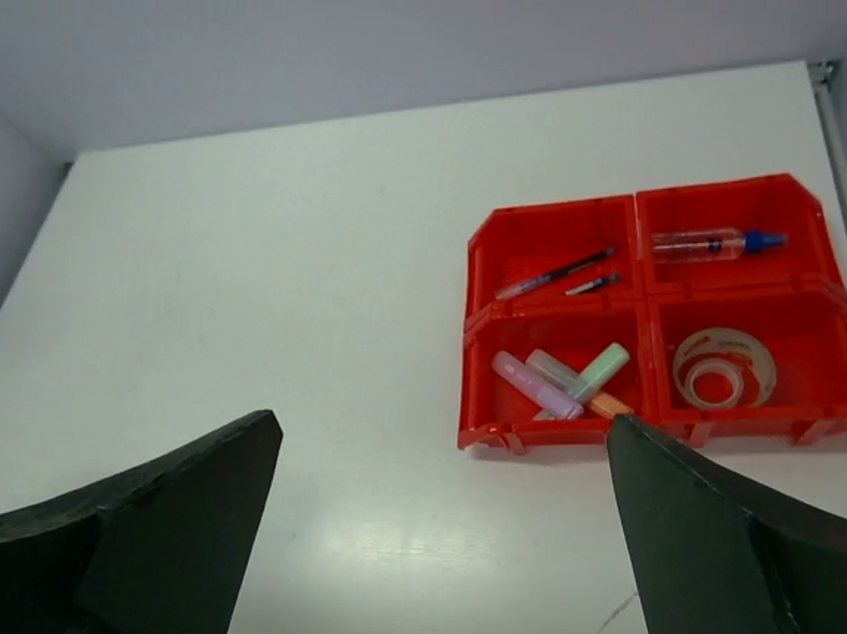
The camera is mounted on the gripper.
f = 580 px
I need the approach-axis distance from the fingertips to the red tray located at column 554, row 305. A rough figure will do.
29 cm
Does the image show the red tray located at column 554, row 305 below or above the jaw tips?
Above
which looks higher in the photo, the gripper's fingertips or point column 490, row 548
The gripper's fingertips
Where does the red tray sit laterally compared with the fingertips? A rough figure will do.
Right by 9 cm
